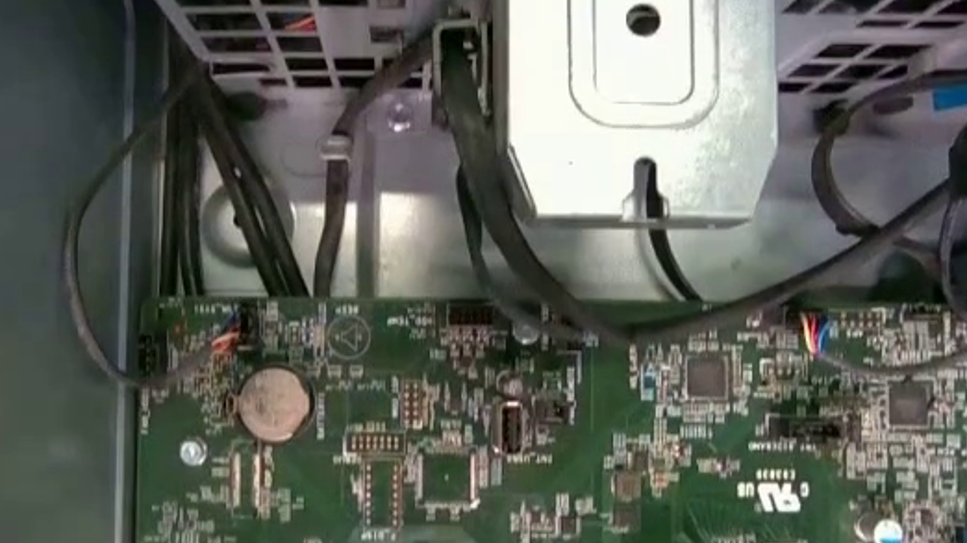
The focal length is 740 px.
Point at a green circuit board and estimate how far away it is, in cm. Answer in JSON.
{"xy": [586, 482], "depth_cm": 20.8}
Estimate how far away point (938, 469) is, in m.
0.208
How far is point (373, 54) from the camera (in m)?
0.193
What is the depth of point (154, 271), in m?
0.222
